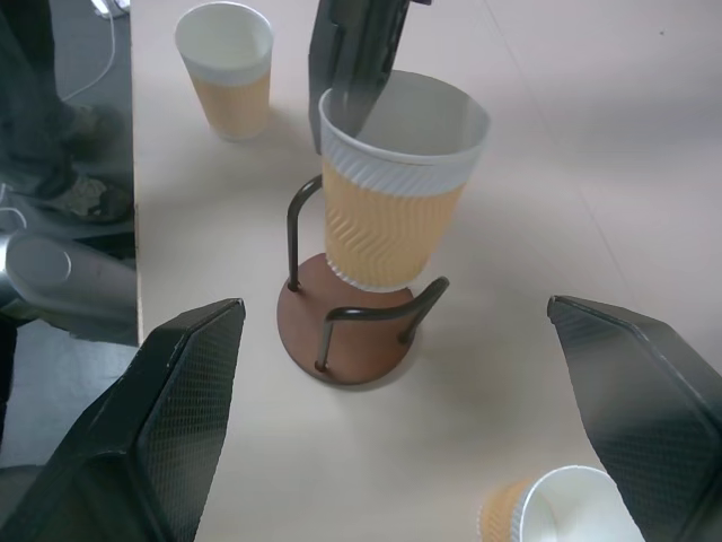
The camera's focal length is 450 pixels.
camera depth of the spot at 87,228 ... 1.028 m
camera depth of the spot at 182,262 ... 0.335 m
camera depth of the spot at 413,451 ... 0.303 m
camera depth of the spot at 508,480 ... 0.303 m
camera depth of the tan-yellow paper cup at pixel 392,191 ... 0.175 m
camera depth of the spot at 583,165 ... 0.430 m
